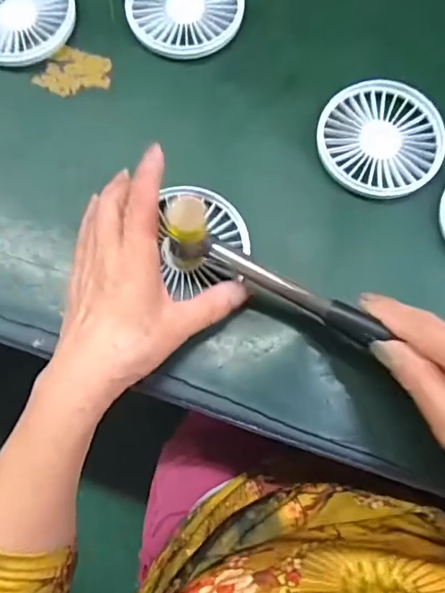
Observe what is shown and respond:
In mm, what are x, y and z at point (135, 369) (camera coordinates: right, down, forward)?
(-52, 43, 303)

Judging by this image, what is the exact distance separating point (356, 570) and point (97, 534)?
77.7cm

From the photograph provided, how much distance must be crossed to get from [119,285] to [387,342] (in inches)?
6.14

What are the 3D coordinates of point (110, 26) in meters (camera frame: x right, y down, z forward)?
(-0.087, -0.209, 0.402)

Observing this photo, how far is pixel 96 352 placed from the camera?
29.6 cm

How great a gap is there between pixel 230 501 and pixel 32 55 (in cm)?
40.1

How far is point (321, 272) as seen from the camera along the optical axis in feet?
1.234

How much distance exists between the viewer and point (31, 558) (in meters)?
0.302

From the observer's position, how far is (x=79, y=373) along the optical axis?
29.6cm

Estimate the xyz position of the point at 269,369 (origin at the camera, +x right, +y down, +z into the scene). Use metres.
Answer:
(0.031, 0.048, 0.340)

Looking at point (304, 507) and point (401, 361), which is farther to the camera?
point (304, 507)

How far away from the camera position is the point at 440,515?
356 millimetres

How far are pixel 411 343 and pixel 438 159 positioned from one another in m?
0.157

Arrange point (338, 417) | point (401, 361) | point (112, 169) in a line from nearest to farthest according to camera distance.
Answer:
1. point (401, 361)
2. point (338, 417)
3. point (112, 169)

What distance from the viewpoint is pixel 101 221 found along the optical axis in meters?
0.326

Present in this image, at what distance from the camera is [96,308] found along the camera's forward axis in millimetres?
305

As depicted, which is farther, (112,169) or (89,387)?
(112,169)

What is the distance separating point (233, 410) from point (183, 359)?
0.155 feet

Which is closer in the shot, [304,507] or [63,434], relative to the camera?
[63,434]

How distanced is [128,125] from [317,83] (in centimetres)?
14.3

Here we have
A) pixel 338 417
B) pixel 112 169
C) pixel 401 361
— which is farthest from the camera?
pixel 112 169

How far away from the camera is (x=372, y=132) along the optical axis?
14.75 inches

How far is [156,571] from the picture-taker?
0.446 metres
